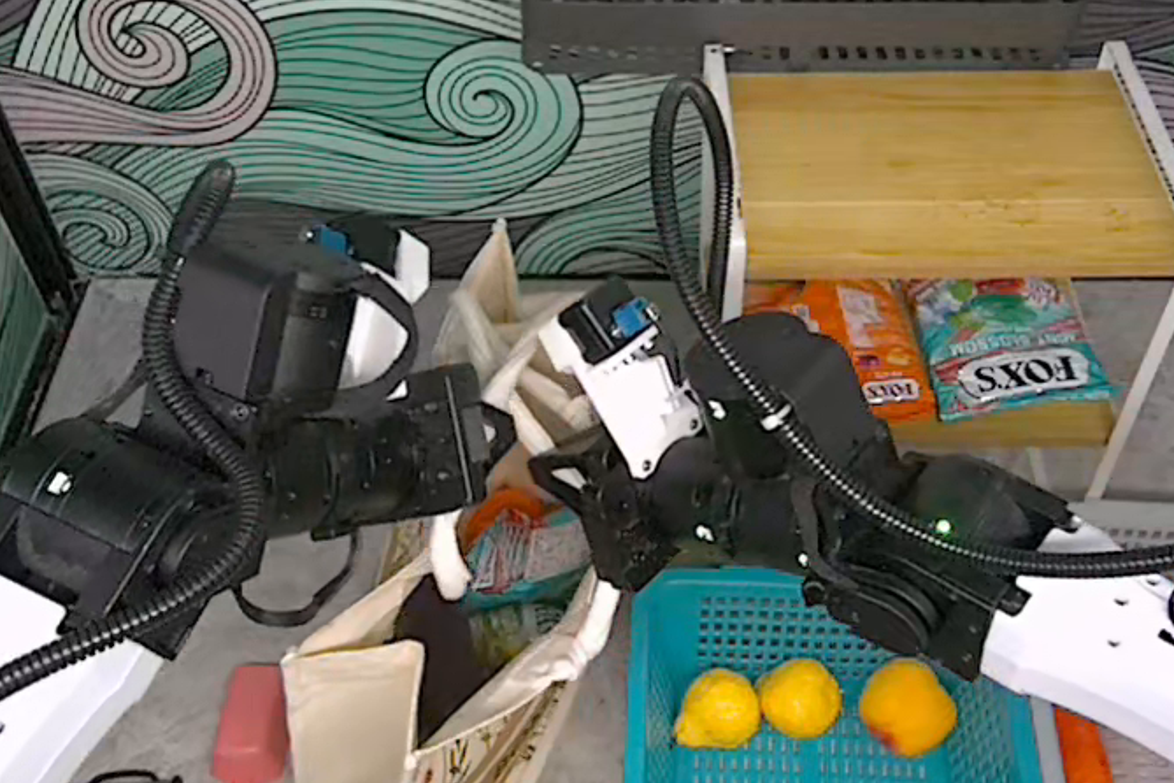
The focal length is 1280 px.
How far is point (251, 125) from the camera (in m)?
1.15
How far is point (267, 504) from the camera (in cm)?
48.1
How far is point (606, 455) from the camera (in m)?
0.65
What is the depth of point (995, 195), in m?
0.82
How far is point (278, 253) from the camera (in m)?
0.50
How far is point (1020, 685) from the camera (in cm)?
51.9
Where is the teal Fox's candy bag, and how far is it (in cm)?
(995, 343), 93.0 cm
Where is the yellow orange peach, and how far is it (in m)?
(908, 706), 0.903 m
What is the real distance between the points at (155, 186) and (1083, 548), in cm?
94.9
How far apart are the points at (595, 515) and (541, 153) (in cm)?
61.9
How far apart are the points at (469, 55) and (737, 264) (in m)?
0.43
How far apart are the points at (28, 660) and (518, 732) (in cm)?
41.3
